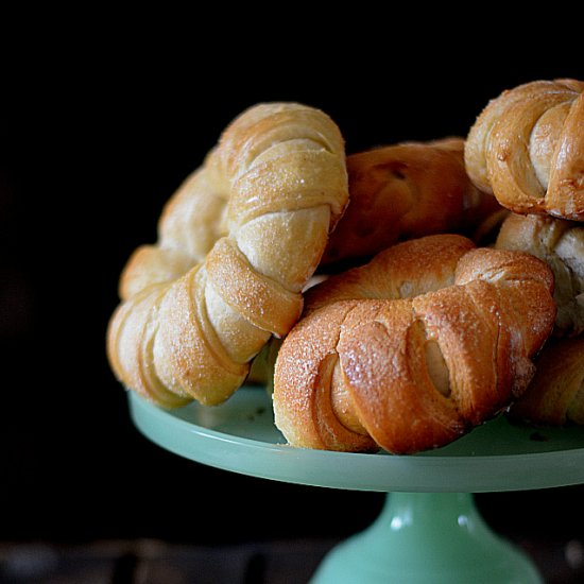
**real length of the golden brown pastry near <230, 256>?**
Approx. 4.3in.

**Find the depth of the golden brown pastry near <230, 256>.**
Approx. 17.4in.

